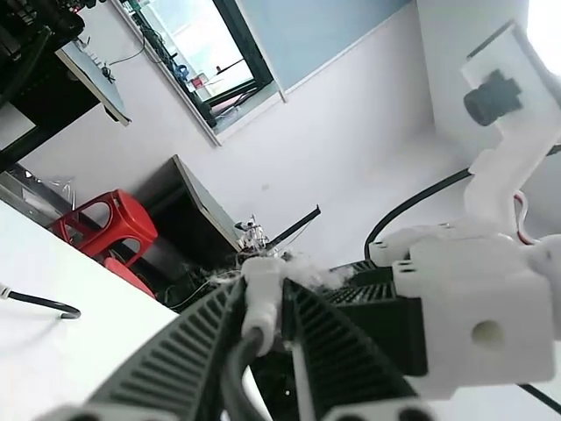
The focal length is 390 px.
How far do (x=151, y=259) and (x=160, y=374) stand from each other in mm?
2412

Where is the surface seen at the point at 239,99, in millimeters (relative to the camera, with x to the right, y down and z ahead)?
(-235, -646, 2300)

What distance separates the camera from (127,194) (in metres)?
2.043

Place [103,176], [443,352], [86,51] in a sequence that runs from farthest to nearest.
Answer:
[103,176] → [86,51] → [443,352]

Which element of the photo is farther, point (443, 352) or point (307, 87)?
point (307, 87)

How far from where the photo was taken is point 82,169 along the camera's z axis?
2.040 m

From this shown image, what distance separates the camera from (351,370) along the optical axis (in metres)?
0.087

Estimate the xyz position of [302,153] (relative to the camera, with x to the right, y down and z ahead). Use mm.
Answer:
(148, -379, 2594)

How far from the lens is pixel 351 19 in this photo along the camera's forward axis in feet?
7.515

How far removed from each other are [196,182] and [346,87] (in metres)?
1.112

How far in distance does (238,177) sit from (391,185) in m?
1.191

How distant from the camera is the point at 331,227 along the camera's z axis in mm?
2935

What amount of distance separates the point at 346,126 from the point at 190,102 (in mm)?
1079

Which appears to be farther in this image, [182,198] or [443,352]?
[182,198]

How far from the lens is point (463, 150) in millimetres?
2867

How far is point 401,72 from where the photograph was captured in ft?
8.626

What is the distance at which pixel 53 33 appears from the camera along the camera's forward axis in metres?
0.981

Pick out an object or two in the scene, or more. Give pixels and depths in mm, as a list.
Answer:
- white plug (260, 282): 121 mm
